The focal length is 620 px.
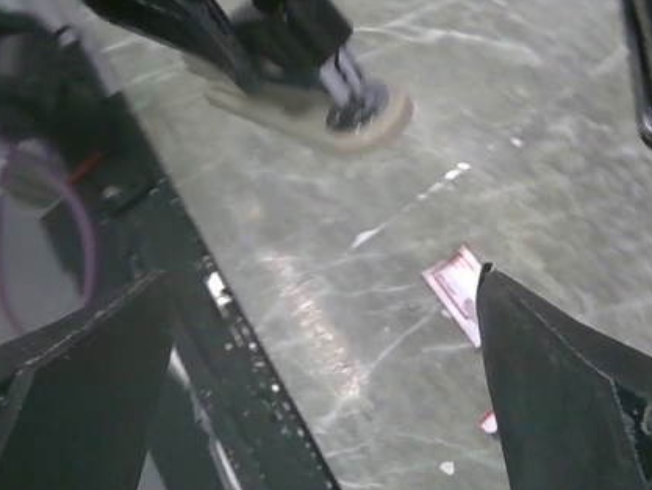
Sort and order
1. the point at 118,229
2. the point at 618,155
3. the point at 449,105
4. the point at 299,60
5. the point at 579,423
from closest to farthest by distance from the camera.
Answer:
the point at 579,423 → the point at 299,60 → the point at 618,155 → the point at 449,105 → the point at 118,229

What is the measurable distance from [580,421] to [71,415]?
0.07 metres

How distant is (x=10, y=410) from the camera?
8.0 centimetres

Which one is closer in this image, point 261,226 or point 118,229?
point 261,226

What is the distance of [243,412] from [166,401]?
0.07m

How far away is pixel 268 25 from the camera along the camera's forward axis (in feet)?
0.74

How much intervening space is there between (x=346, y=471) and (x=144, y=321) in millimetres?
358

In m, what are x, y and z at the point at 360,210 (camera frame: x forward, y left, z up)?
(0.494, -0.028, 0.028)

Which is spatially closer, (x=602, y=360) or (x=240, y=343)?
(x=602, y=360)

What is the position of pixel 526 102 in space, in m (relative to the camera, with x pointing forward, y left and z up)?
(0.472, -0.157, 0.112)

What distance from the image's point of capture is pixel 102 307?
11.9cm

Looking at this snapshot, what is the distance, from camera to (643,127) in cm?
43.7

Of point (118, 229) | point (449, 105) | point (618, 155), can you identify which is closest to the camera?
point (618, 155)

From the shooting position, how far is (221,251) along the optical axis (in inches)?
20.67

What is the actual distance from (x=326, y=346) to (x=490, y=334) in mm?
346

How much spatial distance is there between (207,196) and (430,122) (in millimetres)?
203

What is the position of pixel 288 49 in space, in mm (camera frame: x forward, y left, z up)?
(222, 14, 72)

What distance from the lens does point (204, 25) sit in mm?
224

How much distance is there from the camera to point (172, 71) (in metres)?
0.59

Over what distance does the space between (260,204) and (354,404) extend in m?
0.18

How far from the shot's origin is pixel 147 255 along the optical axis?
0.54 m

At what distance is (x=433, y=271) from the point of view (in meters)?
0.45

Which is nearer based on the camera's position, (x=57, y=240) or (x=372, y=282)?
(x=372, y=282)
